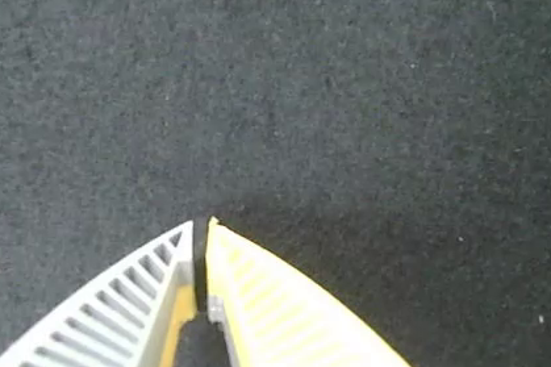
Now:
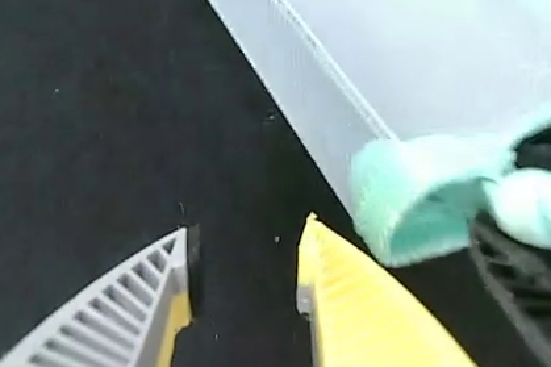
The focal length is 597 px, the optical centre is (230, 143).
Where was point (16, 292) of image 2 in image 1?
[325, 35]
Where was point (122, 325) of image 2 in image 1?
on the gripper
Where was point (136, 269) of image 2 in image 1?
on the gripper
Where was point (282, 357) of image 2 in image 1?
out of view
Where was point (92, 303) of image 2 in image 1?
on the gripper
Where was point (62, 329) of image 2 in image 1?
on the gripper
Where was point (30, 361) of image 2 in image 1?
on the gripper
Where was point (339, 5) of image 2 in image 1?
out of view
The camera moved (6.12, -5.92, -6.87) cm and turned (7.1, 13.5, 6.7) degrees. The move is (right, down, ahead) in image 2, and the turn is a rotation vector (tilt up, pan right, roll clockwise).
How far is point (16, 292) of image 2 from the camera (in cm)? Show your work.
Match in image 1: (325, 35)
Lens distortion: small
Without the rotation = (325, 35) rotated by (-7.1, -13.5, -6.7) degrees = (175, 109)
Parallax in y = 109 - 292 = -183 px
Pixels from centre = 109 - 143 = -34 px
Depth = (focal length × move down - pixels from centre × move ahead) / parallax = (597 × (-5.92) - (-34) × (-6.87)) / (-183) = (-3534.24 - 233.58) / (-183) = -3767.82 / (-183) = 20.6 cm
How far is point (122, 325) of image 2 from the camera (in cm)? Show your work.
Match in image 1: it moves with the camera, so can't triangulate
Depth by eye ≈ 9.6 cm
